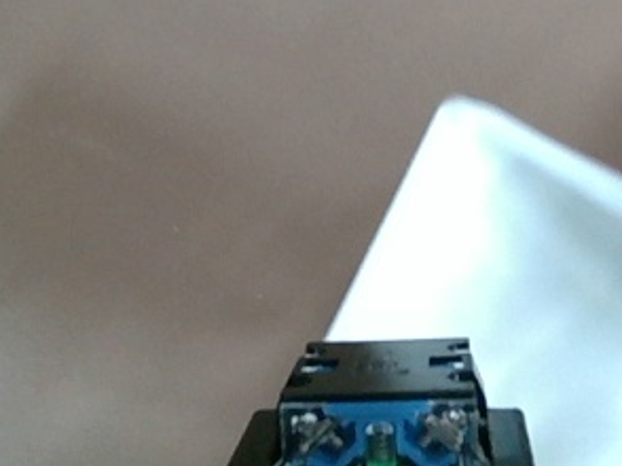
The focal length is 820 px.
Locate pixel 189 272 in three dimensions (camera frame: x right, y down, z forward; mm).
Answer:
(-63, 20, 454)

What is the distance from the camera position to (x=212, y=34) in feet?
1.354

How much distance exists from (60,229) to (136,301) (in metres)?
0.055

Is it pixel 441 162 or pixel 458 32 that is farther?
pixel 458 32

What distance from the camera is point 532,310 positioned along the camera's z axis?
0.830 ft

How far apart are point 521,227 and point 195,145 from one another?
231mm

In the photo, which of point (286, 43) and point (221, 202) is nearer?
point (286, 43)

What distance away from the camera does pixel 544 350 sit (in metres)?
0.256

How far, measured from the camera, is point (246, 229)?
17.34 inches

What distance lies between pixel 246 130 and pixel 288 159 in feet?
0.086

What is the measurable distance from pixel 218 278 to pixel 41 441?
0.145m

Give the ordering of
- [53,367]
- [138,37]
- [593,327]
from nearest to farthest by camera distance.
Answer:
[593,327]
[138,37]
[53,367]

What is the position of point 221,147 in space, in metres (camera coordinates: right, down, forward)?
(-0.045, -0.045, 0.430)

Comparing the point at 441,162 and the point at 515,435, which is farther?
the point at 441,162

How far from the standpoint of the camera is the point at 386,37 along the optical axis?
1.303ft

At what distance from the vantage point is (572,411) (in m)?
0.259

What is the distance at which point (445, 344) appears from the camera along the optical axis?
0.161m

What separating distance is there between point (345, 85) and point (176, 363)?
7.08 inches

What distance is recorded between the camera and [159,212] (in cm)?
44.7

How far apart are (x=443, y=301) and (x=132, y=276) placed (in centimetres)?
24.8

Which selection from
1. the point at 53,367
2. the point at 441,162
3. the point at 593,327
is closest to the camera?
the point at 441,162

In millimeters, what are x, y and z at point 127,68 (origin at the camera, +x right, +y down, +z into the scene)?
(-91, -84, 426)

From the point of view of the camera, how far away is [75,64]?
431 millimetres
